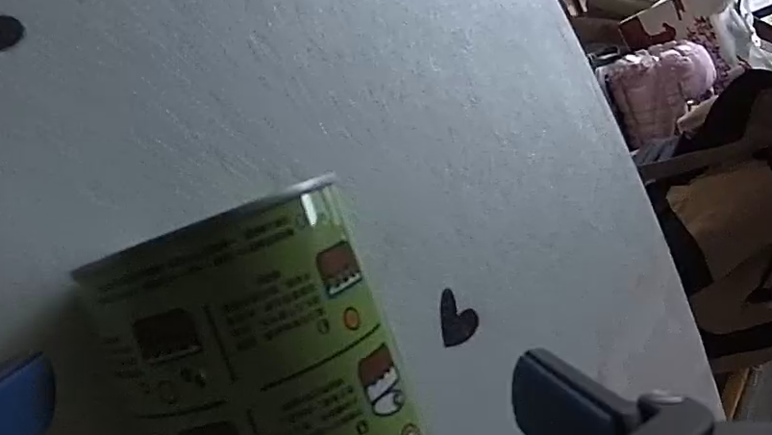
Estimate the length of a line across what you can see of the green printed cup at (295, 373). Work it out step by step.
Physical size ≈ 6.5 cm
Opposite edges: (139, 433), (392, 337)
Size in the image = √((392 − 139)² + (433 − 337)²) = 271 px
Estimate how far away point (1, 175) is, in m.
0.195
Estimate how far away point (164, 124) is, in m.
0.232
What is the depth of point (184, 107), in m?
0.238
